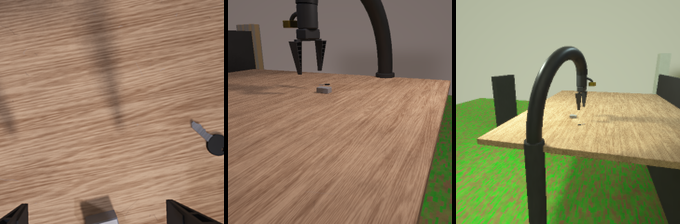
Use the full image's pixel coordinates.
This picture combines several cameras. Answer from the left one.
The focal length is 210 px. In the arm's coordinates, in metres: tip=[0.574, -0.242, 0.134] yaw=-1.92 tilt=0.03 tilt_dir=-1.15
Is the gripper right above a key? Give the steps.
Key: at (212, 140)
Going straight down, the gripper lands at: (90, 183)
Offset right in the picture ≈ 0.121 m
Offset up in the picture ≈ 0.039 m
Picture right, in the arm's axes = (cos(yaw), sin(yaw)) = (cos(-1.92), sin(-1.92)) = (-0.342, -0.940)
Picture up, in the arm's axes = (-sin(yaw), cos(yaw)) = (0.940, -0.342)
Move = offset right × picture right + offset up × picture up = 0.121 × (-0.342, -0.940) + 0.039 × (0.940, -0.342) = (-0.005, -0.127) m
New position = tip + move = (0.574, -0.242) + (-0.005, -0.127) = (0.569, -0.369) m
Length of the move = √((-0.005)² + (-0.127)²) = 0.127 m
Lined up (within 0.02 m)? 0.127 ≥ 0.02, so no
